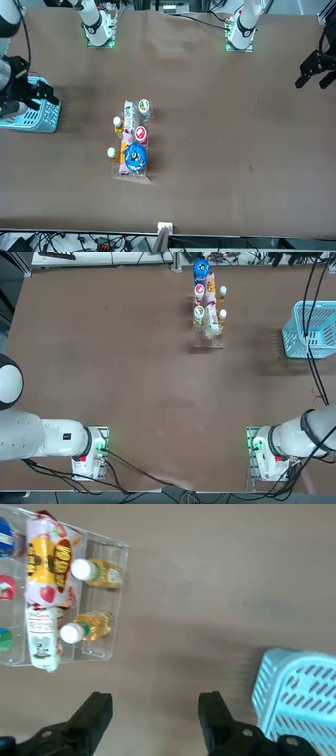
Prompt: Can you tell how far the shelf seen at [99, 656] is from the camera?
(A) 59.0 centimetres (B) 119.2 centimetres
Response: (A) 59.0 centimetres

Prompt: Report the depth value at the basket seen at [294, 699].
(A) 54.7 centimetres (B) 28.9 centimetres (C) 103.5 centimetres (D) 15.3 centimetres
Response: (A) 54.7 centimetres

Prompt: Determine the distance from the basket seen at [294, 699] to the shelf seen at [99, 656].
(A) 55.6 centimetres (B) 11.2 centimetres (C) 32.6 centimetres (D) 19.1 centimetres
Response: (A) 55.6 centimetres

Prompt: depth of the surface at [257, 518]
(A) 48.1 centimetres (B) 23.9 centimetres (C) 96.5 centimetres
Response: (A) 48.1 centimetres

Prompt: If I'm looking through this camera, how far away is the surface at [69, 654]?
(A) 72.7 centimetres (B) 51.4 centimetres (C) 102.9 centimetres (D) 145.6 centimetres
Response: (B) 51.4 centimetres

Prompt: Depth of the surface at [99, 532] from the viewer?
(A) 52.7 centimetres (B) 216.3 centimetres (C) 106.8 centimetres (D) 26.0 centimetres
Response: (A) 52.7 centimetres

Prompt: Estimate how far the surface at [223, 667] lies from the surface at [69, 654] in the physical scene.
(A) 40.6 centimetres (B) 142.5 centimetres (C) 76.1 centimetres
Response: (A) 40.6 centimetres

Prompt: Is the surface at [92, 576] or the surface at [91, 586] the nearer one?
(A) the surface at [91, 586] (B) the surface at [92, 576]
Response: (B) the surface at [92, 576]

